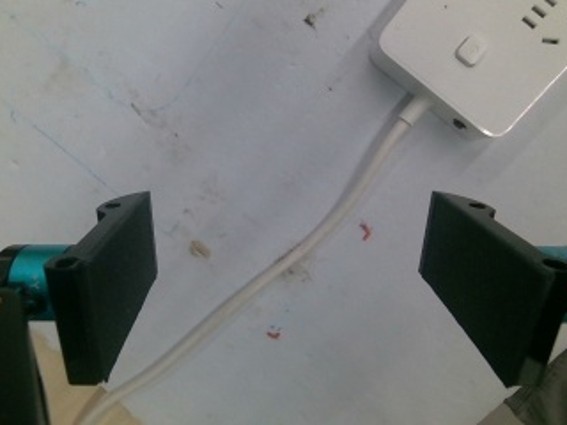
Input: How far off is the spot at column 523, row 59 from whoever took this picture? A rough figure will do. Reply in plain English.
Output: About 8 inches from the camera.
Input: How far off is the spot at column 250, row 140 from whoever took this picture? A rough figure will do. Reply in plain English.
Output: About 10 inches from the camera.
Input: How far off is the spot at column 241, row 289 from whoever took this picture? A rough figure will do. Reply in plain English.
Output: About 10 inches from the camera.
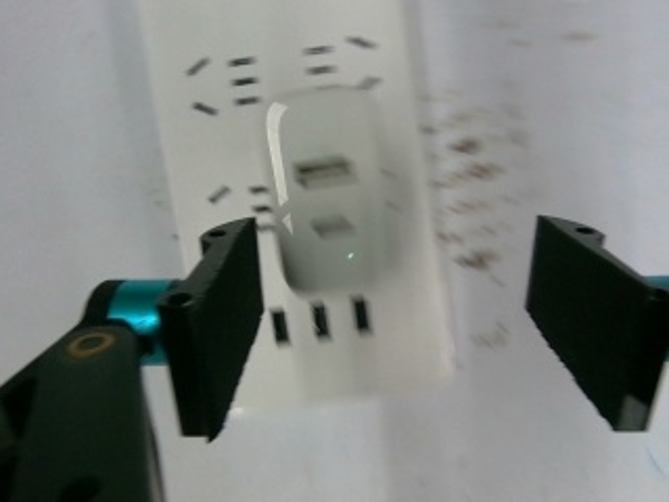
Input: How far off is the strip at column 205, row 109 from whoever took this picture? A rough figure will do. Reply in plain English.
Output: About 6 inches from the camera.
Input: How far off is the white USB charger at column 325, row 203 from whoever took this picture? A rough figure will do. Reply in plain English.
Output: About 6 inches from the camera.
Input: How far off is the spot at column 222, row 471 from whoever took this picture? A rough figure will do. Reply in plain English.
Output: About 8 inches from the camera.
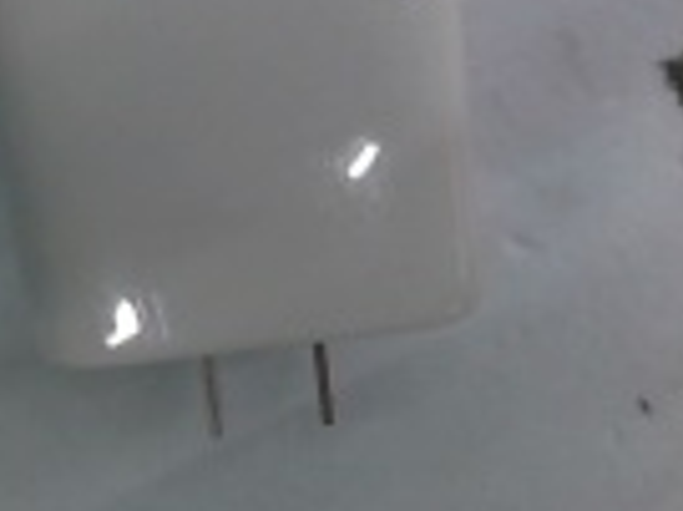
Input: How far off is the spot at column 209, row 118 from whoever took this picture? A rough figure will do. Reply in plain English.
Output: About 4 inches from the camera.
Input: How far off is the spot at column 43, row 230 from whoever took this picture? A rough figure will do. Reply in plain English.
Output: About 4 inches from the camera.
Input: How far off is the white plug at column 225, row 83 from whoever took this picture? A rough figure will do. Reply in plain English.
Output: About 4 inches from the camera.
